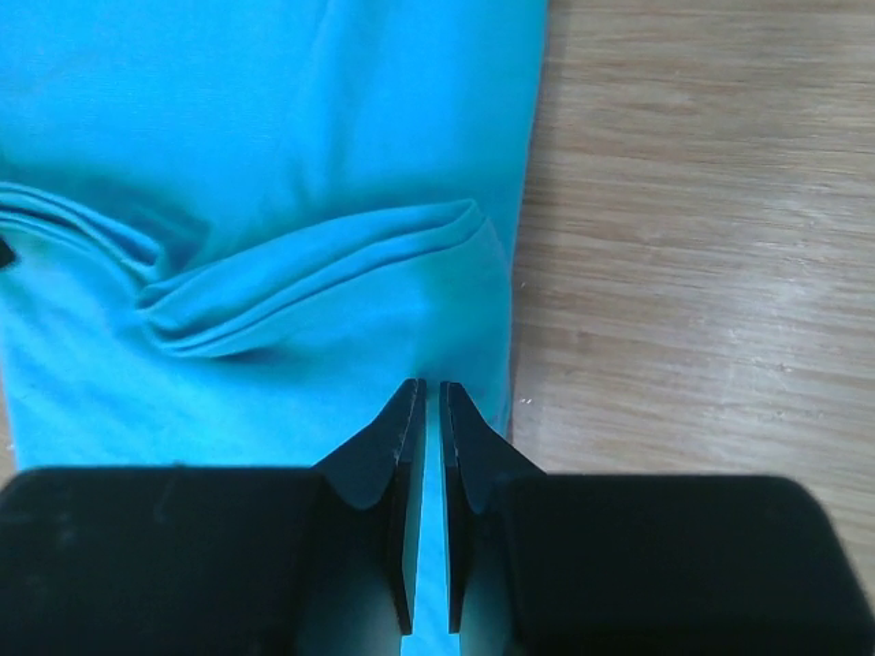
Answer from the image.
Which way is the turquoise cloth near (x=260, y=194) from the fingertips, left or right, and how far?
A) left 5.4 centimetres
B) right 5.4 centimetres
A
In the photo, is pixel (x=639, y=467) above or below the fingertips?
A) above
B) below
B
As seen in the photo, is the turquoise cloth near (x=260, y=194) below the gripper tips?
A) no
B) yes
A
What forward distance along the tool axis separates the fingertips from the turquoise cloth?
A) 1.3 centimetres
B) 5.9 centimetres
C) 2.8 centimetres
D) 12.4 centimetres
B
